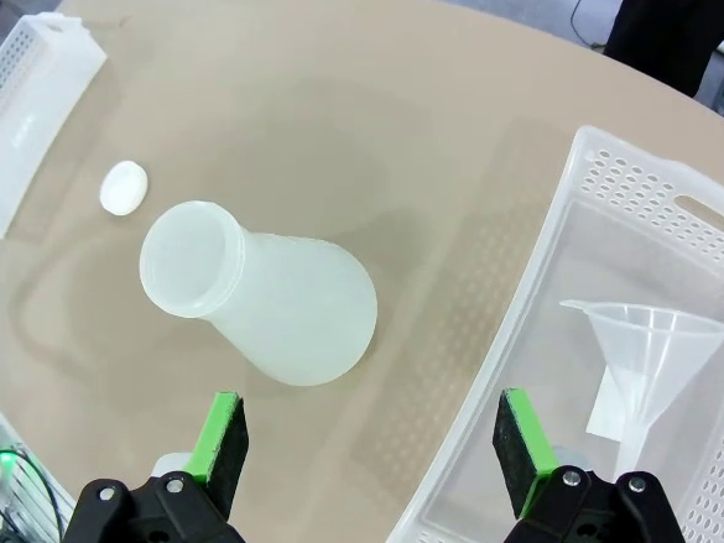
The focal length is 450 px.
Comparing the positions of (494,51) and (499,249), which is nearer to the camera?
(499,249)

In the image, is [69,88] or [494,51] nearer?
[494,51]

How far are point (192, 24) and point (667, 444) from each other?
23.92 inches

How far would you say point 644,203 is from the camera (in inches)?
10.53

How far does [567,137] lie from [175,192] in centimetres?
34.0

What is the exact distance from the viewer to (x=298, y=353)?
25.0cm

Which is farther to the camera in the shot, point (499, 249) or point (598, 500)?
point (499, 249)

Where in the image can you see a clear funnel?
(651,344)

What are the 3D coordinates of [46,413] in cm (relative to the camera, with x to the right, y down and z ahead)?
(-32.4, 14.5, 36.3)

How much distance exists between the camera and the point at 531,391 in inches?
11.15

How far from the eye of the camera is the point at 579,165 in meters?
0.252

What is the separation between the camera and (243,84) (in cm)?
39.2

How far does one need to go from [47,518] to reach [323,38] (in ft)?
2.469

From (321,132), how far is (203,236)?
22.0 cm

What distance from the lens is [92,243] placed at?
391 mm

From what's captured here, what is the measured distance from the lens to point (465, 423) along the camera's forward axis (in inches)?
8.62

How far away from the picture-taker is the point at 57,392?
364mm

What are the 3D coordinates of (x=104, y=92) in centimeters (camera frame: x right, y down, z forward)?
(-30.4, -21.5, 44.0)
